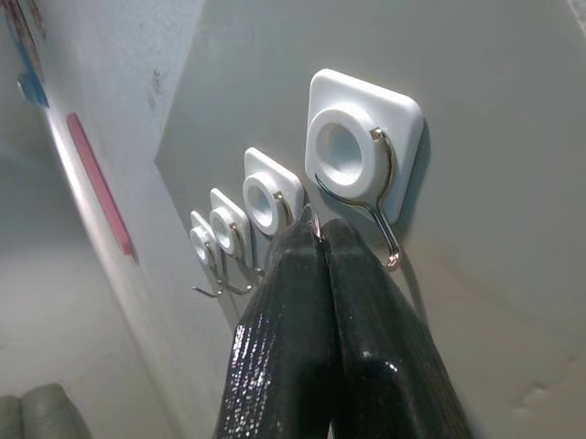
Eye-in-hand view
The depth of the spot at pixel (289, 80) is 12.9 centimetres.
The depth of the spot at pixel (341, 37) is 10.5 centimetres.
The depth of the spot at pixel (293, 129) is 13.8 centimetres.
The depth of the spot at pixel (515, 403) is 10.0 centimetres.
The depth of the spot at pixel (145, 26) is 23.3 centimetres.
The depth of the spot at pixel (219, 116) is 18.5 centimetres.
